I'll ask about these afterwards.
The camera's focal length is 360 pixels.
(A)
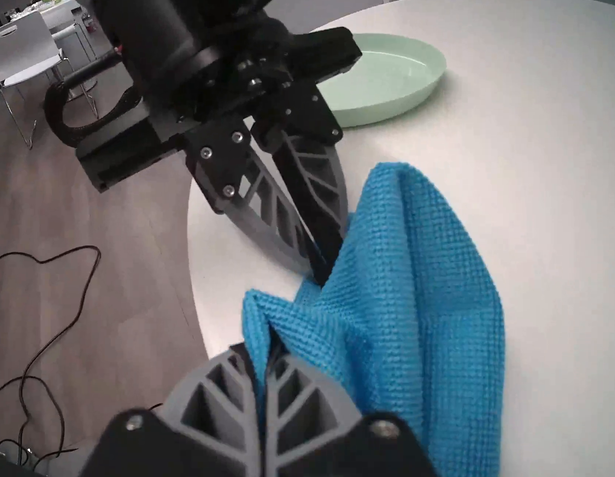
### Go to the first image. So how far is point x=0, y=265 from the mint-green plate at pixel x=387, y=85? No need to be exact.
1.79 m

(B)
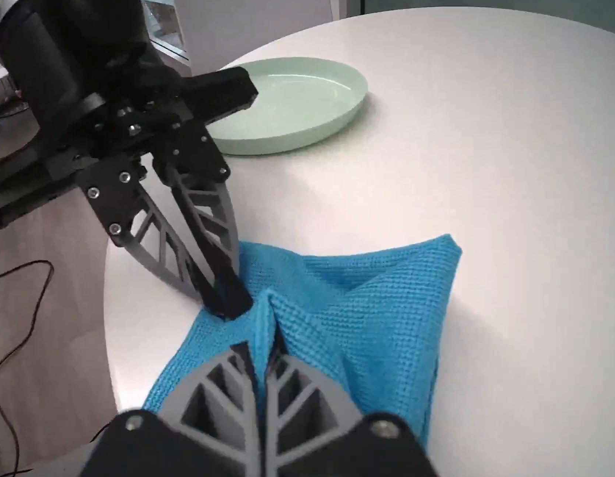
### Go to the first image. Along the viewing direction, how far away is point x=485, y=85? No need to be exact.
0.32 m

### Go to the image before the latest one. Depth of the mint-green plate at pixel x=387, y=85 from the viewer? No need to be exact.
0.33 m

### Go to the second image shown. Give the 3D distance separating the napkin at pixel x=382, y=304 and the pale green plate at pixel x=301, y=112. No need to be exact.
0.25 m

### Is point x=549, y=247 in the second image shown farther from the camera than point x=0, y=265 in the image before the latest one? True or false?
false

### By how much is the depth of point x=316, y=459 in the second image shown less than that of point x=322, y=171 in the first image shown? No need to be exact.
0.11 m

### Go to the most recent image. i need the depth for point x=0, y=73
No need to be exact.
1.83 m

